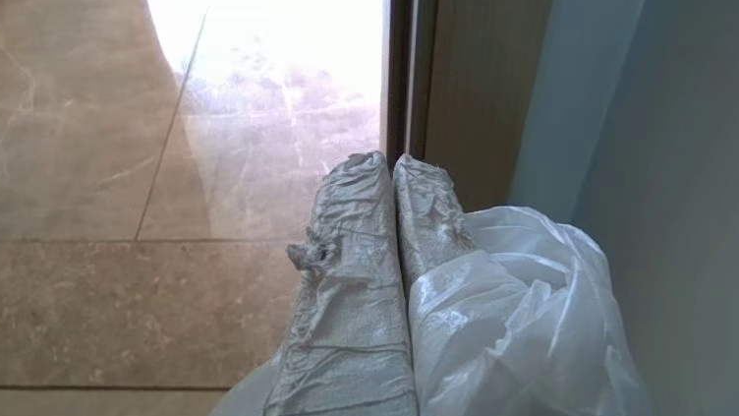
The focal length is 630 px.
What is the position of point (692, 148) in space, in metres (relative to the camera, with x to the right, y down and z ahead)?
(0.188, -0.035, 0.384)

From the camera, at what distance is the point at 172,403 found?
79.5cm

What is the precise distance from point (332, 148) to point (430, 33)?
2.287 feet

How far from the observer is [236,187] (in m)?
1.067

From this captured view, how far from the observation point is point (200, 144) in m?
1.139

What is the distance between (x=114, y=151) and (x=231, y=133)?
0.697 ft

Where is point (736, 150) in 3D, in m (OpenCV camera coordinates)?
(0.189, -0.030, 0.340)

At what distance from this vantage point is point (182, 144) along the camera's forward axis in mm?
1139

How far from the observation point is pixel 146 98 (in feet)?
4.044

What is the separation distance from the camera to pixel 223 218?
1.016m

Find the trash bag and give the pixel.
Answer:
(520, 338)

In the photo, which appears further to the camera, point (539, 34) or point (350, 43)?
point (350, 43)

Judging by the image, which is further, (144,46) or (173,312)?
(144,46)

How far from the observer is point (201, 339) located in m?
0.860

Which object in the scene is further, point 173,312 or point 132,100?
point 132,100

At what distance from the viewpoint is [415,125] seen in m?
0.514

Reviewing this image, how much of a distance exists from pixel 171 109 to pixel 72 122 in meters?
0.189

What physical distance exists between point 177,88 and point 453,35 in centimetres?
93.5
